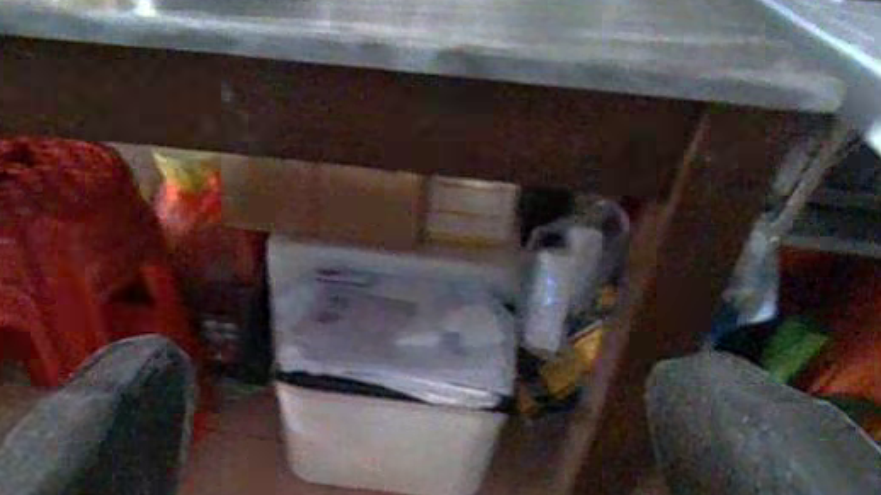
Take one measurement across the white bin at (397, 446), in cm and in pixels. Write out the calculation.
Physical size ≈ 29.2 cm
Endpoints: (285, 431), (491, 459)
Size in pixels = sqrt((491 - 285)^2 + (459 - 431)^2) = 208 px
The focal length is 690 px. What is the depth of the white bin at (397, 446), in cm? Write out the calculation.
Distance from the camera = focal length * physical size / size in pixels = 690 * 29.2 / 208 = 96.9 cm
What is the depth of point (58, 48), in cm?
46.0
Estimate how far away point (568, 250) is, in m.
1.001
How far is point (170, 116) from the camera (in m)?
0.486
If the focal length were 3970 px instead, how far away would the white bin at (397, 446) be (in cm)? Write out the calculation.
Distance from the camera = focal length * physical size / size in pixels = 3970 * 29.2 / 208 = 557.3 cm
